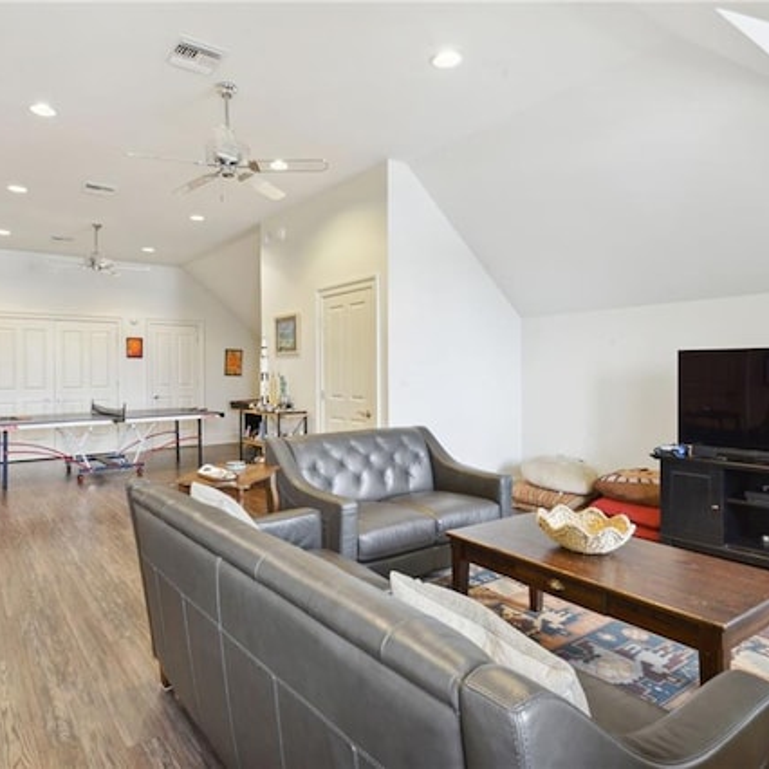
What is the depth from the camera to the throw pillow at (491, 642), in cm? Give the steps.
Edge pixels: (389, 573), (588, 702)
Actual span parallel to the image plane ≈ 45.1 cm
Span in pixels = √((588 − 389)² + (702 − 573)²) = 237 px
Focal length ≈ 570 px
Depth = focal length × actual span ÷ span in pixels = 570 × 45.1 ÷ 237 = 108.5 cm
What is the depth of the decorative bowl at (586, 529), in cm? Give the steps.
Edge pixels: (536, 521), (636, 528)
Actual span parallel to the image plane ≈ 41.6 cm
Span in pixels = √((636 − 536)² + (528 − 521)²) = 100 px
Depth = focal length × actual span ÷ span in pixels = 570 × 41.6 ÷ 100 = 237.1 cm
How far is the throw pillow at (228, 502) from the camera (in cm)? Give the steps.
Edge pixels: (189, 493), (258, 526)
Actual span parallel to the image plane ≈ 28.0 cm
Span in pixels = √((258 − 189)² + (526 − 493)²) = 76 px
Depth = focal length × actual span ÷ span in pixels = 570 × 28.0 ÷ 76 = 210.0 cm
